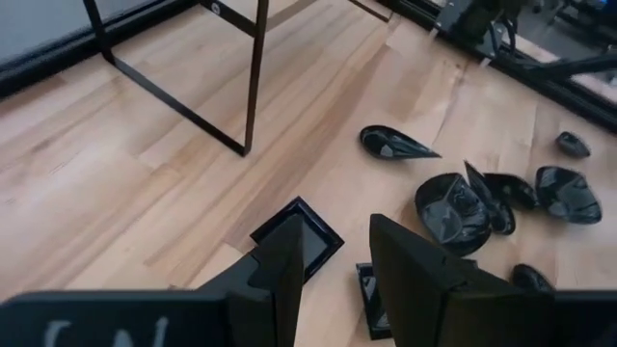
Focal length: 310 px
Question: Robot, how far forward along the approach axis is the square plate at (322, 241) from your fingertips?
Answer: 0.156 m

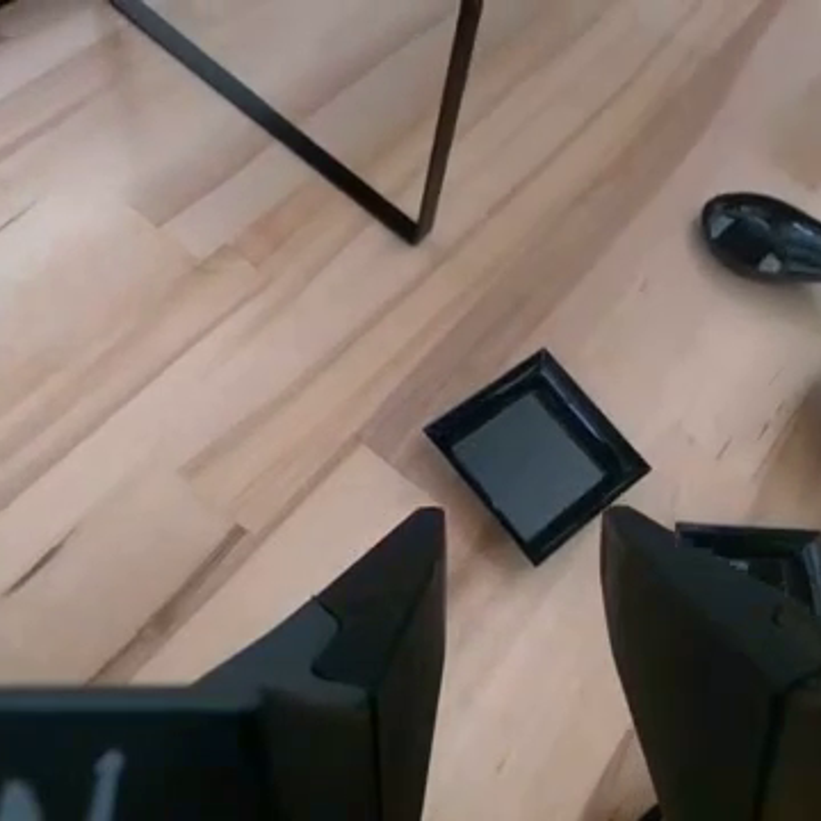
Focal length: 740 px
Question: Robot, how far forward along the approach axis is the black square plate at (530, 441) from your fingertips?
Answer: 0.162 m

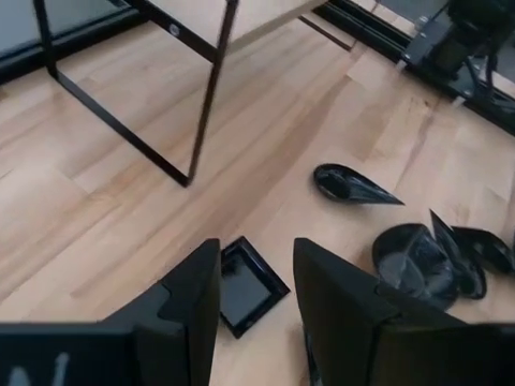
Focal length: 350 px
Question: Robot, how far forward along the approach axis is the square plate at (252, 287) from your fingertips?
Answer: 0.148 m

